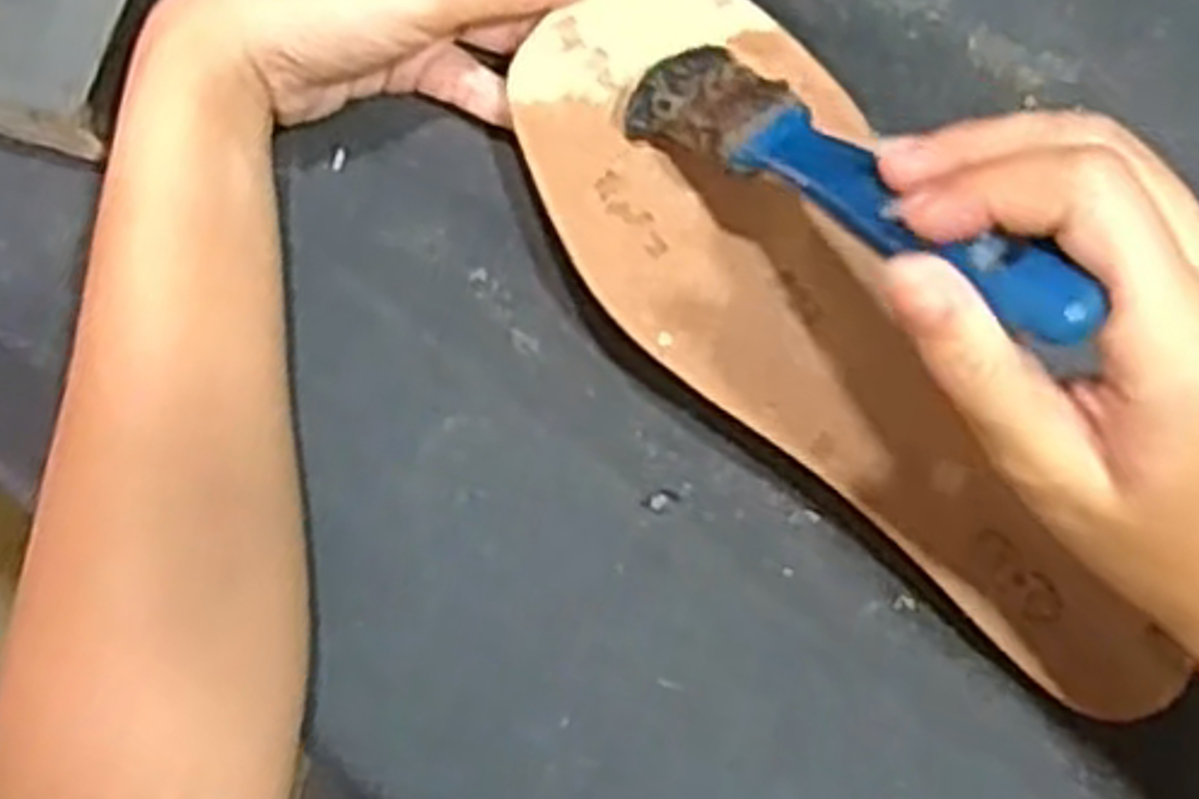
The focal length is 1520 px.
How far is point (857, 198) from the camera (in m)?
0.331
